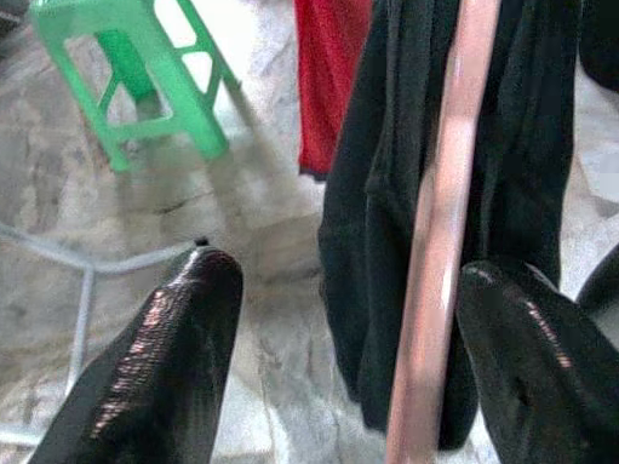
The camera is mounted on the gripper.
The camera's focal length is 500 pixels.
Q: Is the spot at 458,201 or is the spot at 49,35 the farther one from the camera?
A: spot at 49,35
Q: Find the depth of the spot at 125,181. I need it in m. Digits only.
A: 1.266
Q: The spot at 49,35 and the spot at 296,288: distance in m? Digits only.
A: 0.748
